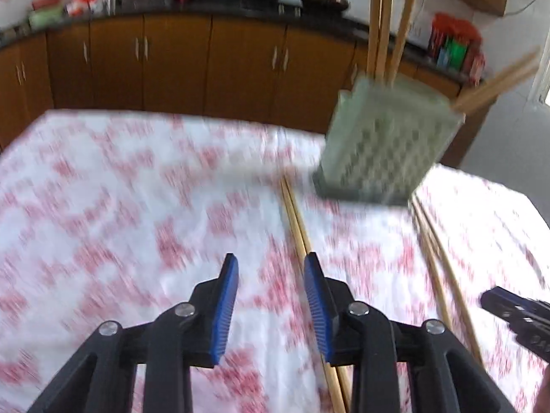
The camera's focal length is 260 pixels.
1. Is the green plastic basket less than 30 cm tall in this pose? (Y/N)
Y
